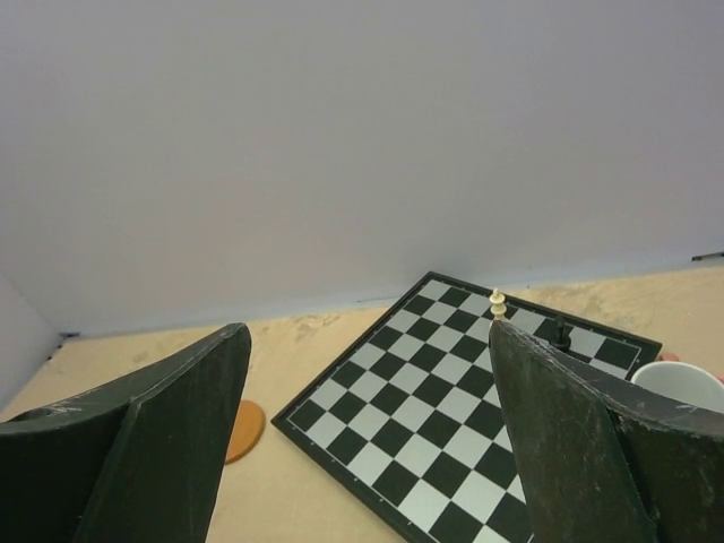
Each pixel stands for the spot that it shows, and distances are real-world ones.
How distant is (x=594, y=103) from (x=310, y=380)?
48.1 centimetres

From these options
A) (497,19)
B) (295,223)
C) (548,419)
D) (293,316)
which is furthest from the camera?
(293,316)

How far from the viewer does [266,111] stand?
559 millimetres

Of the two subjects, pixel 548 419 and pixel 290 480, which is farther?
pixel 290 480

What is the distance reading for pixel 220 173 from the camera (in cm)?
62.2

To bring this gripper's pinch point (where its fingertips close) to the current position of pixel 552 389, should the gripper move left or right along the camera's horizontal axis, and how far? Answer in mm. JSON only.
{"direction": "right", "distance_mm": 41}

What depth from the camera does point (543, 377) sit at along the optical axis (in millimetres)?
102

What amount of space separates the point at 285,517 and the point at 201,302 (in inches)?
17.42

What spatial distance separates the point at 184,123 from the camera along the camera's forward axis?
584 mm

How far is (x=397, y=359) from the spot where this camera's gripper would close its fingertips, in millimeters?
414

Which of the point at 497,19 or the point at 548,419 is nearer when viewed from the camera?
the point at 548,419

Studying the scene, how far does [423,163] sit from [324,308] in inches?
11.04

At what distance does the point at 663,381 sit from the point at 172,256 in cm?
68.7

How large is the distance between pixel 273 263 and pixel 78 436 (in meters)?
0.655

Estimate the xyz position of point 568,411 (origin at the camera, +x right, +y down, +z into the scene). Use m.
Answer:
(0.040, 0.027, 0.089)

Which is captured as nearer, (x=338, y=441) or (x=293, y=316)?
(x=338, y=441)

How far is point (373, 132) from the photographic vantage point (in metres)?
0.556

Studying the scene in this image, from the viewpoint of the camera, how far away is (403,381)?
52.2 cm

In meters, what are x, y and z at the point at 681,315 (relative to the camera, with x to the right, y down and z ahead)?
(0.362, 0.043, 0.513)

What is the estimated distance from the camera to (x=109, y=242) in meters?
0.731

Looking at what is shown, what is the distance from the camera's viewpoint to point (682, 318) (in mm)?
508

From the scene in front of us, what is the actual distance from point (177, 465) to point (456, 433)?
15.57 inches

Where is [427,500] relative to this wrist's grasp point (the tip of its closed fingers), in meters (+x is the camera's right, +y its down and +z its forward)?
(0.053, 0.186, 0.256)

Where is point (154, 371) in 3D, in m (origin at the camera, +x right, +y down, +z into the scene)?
(-0.048, 0.021, 0.098)

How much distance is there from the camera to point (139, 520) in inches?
3.16

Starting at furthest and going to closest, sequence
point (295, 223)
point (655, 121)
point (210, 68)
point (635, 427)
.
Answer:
point (295, 223) > point (210, 68) > point (655, 121) > point (635, 427)

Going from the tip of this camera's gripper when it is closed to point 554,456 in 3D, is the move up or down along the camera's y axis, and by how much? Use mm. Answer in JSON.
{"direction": "down", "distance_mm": 21}
